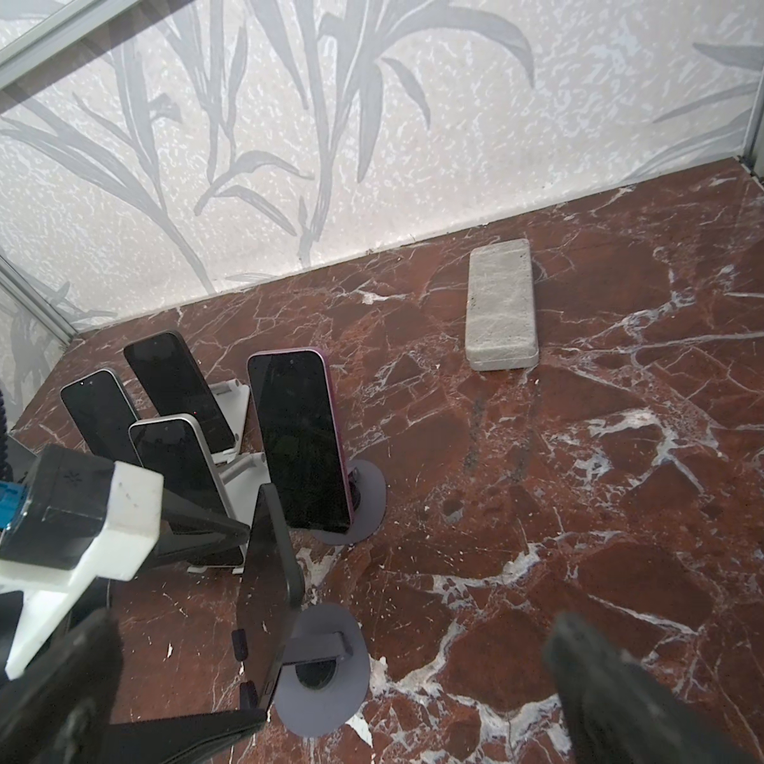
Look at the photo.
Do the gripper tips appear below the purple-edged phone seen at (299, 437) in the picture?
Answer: Yes.
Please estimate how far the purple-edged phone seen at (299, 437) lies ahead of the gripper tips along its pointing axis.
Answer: That'd be 0.227 meters.
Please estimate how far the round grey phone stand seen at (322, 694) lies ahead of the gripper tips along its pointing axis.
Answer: That'd be 0.131 meters.
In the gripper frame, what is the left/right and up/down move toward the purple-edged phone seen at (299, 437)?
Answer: Move the gripper 0.027 meters left and 0.100 meters down.
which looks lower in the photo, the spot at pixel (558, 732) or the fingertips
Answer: In the photo, the spot at pixel (558, 732) appears lower than the fingertips.
